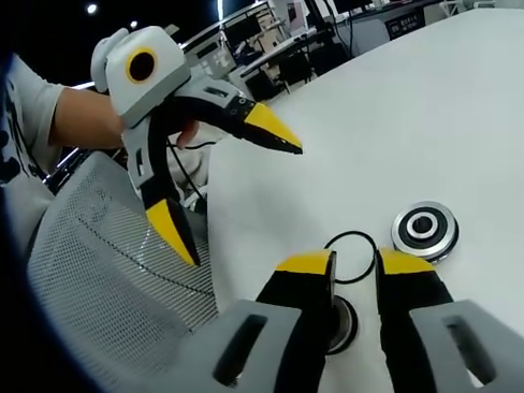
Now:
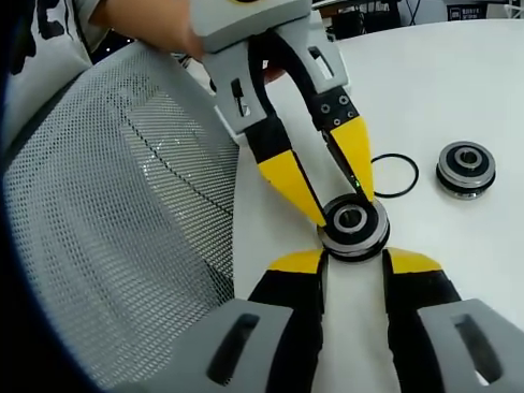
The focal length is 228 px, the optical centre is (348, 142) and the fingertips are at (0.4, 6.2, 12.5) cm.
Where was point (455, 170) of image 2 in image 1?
[411, 243]
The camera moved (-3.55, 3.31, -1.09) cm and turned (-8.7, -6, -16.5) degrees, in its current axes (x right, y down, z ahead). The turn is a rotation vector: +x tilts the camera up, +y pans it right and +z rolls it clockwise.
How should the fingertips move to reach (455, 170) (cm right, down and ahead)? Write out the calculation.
In image 1: (411, 243)
Lens distortion: too large to triangulate
Depth ≈ 13.9 cm
Right of the camera ≈ 7.1 cm
Down from the camera ≈ 1.8 cm
From the fingertips = (right, down, depth) - fingertips = (7.1, 1.8, 13.9) - (0.4, 6.2, 12.5) = (6.7, -4.4, 1.4) cm
Between the fingers? no
